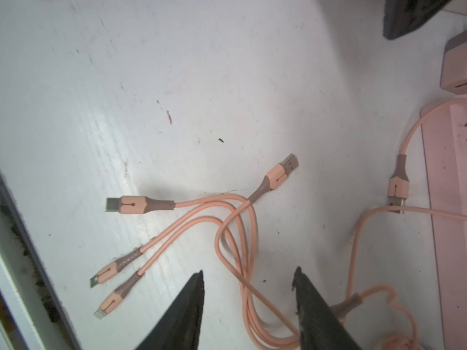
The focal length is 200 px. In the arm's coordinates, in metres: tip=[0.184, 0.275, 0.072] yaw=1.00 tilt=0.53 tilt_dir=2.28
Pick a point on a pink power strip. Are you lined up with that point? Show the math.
Pink power strip: pixel (463, 175)
Spot straight below the gripper: (234, 244)
Error right in the picture ≈ 0.183 m
Error up in the picture ≈ 0.053 m
Picture right, in the arm's axes = (cos(yaw), sin(yaw)) = (cos(1.00), sin(1.00)) = (0.540, 0.841)
Picture up, in the arm's axes = (-sin(yaw), cos(yaw)) = (-0.841, 0.540)
Move = error right · picture right + error up · picture up = 0.183 · (0.540, 0.841) + 0.053 · (-0.841, 0.540) = (0.054, 0.183) m
Goal = tip + move = (0.184, 0.275) + (0.054, 0.183) = (0.238, 0.458) m
Length of the move = √(0.054² + 0.183²) = 0.191 m
Lined up (within 0.02 m)? 0.191 ≥ 0.02, so no
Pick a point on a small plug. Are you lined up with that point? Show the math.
Small plug: pixel (128, 204)
Spot straight below the gripper: (234, 244)
Error right in the picture ≈ -0.070 m
Error up in the picture ≈ 0.032 m
Picture right, in the arm's axes = (cos(yaw), sin(yaw)) = (cos(1.00), sin(1.00)) = (0.540, 0.841)
Picture up, in the arm's axes = (-sin(yaw), cos(yaw)) = (-0.841, 0.540)
Move = error right · picture right + error up · picture up = -0.070 · (0.540, 0.841) + 0.032 · (-0.841, 0.540) = (-0.065, -0.042) m
Goal = tip + move = (0.184, 0.275) + (-0.065, -0.042) = (0.119, 0.233) m
Length of the move = √((-0.065)² + (-0.042)²) = 0.077 m
Lined up (within 0.02 m)? 0.077 ≥ 0.02, so no
